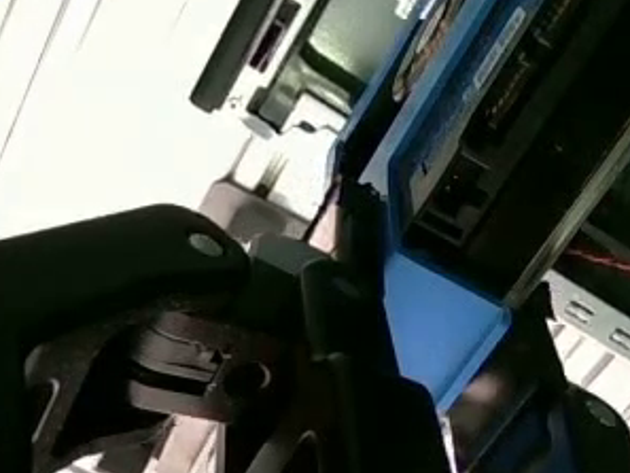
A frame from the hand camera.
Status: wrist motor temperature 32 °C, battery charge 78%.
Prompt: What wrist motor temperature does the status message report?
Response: 32 °C

Prompt: What's the length of the vector from the spot at pixel (166, 96) to the spot at pixel (548, 68)?
Response: Close to 37.0 cm.

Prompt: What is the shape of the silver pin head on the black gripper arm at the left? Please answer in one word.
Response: Round

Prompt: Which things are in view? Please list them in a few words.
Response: Black gripper, blue frame, circuit board, red wire

Prompt: quick q: the spot at pixel (170, 85) farther from cam than the spot at pixel (238, 251)? Answer yes or no.
Response: yes

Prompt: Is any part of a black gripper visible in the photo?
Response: Yes, parts of a black gripper are visible.

Prompt: Measured from the camera, is the spot at pixel (580, 368) farther than the spot at pixel (548, 68)? Answer yes or no.
Response: yes

